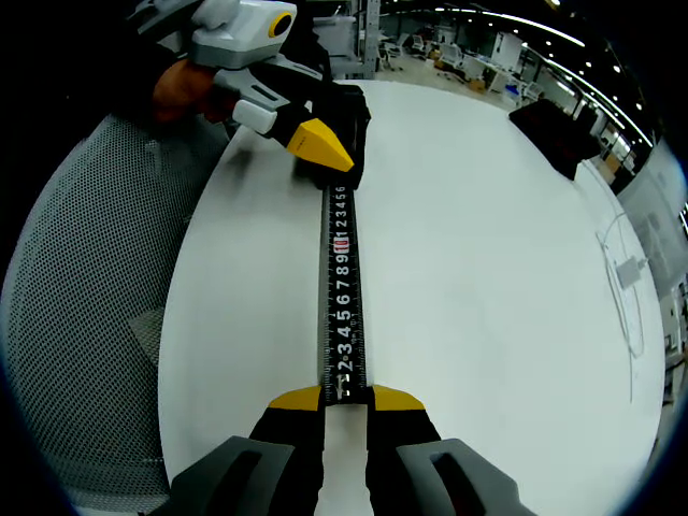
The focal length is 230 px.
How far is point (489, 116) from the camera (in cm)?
31.7
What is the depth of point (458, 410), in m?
0.116
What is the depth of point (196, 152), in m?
0.215
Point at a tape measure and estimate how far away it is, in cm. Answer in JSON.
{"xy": [342, 317], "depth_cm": 12.4}
